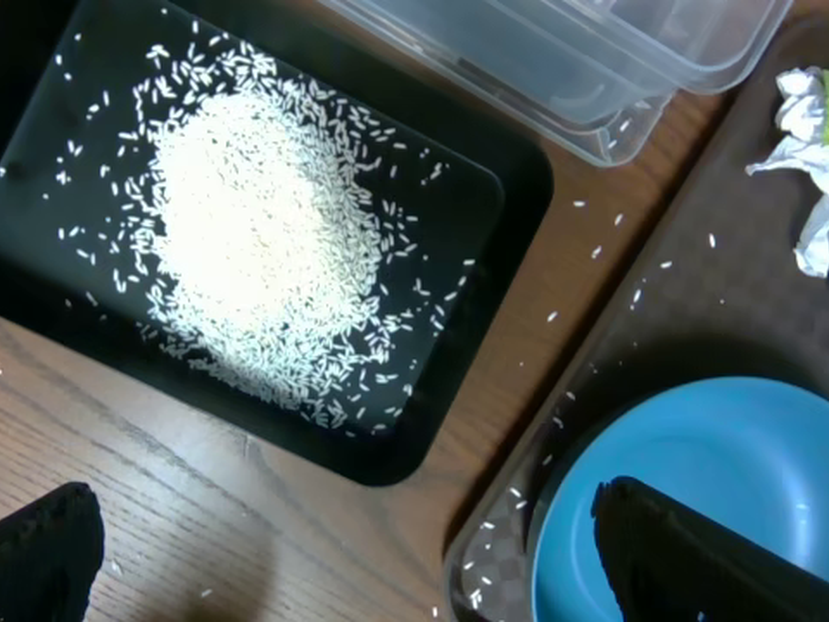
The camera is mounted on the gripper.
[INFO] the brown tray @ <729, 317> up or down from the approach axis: down
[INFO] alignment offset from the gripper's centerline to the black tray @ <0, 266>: left 17.8 cm, then down 3.4 cm
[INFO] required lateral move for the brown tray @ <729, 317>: right
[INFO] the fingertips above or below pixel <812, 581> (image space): above
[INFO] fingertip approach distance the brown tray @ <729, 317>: 21.5 cm
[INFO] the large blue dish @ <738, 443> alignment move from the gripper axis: right 22.4 cm, then down 13.4 cm
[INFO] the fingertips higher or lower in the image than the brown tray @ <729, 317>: lower
